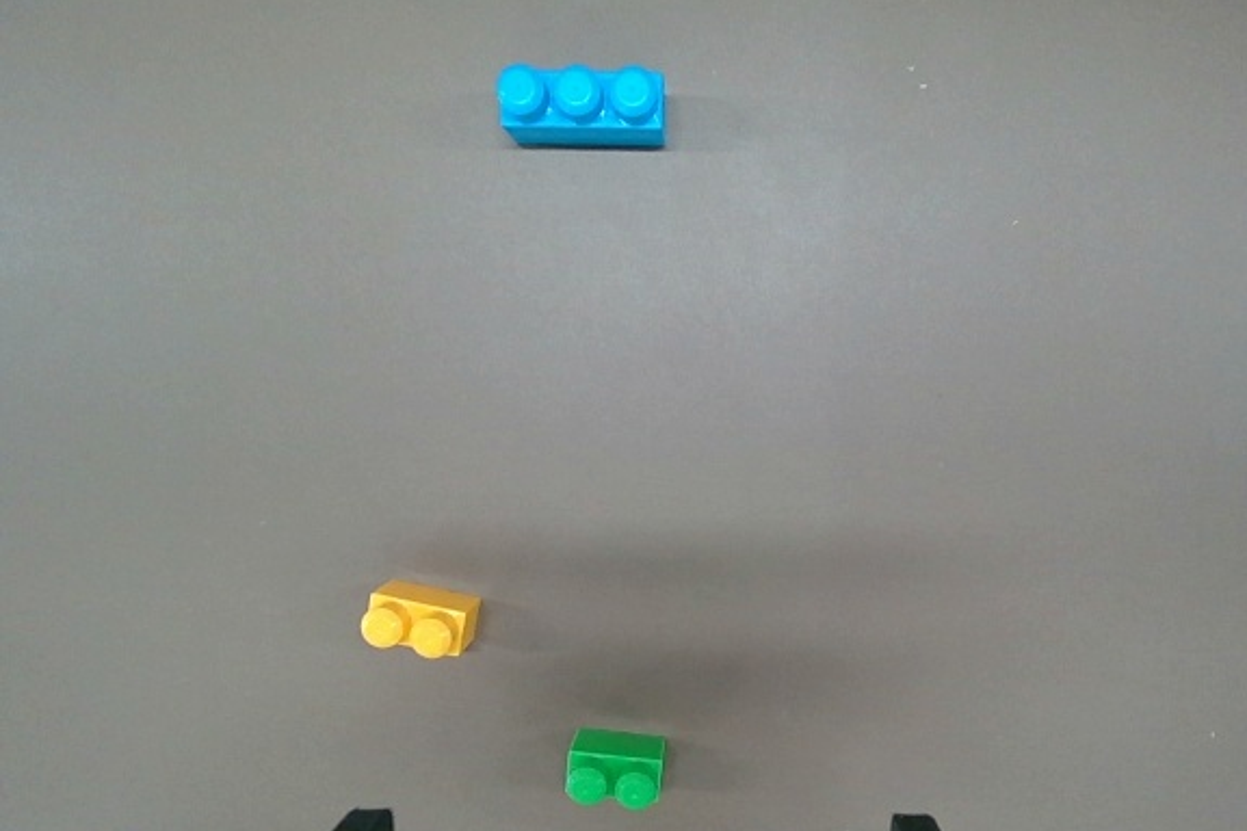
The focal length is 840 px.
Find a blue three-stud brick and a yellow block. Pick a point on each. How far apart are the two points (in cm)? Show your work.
Blue three-stud brick: pixel (550, 107), depth ≈ 47.3 cm
Yellow block: pixel (429, 620), depth ≈ 52.1 cm
Gap in the image plane ≈ 30.8 cm
Depth gap = 52.1 − 47.3 = 4.8 cm
Total distance = √(gap in the image plane² + depth gap²) = √(30.8² + 4.8²) = 31.2 cm
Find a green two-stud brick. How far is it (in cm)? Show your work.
Pixel: (613, 764)
Edges: (567, 764), (662, 775)
Span in the image = √((662 − 567)² + (775 − 764)²) = 96 px
Actual span ≈ 6.3 cm
Distance from the camera = focal length × actual span / span in the image = 840 × 6.3 / 96 = 55.1 cm
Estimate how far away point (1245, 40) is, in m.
0.510
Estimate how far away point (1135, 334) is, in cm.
54.1
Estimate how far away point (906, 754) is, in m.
0.595
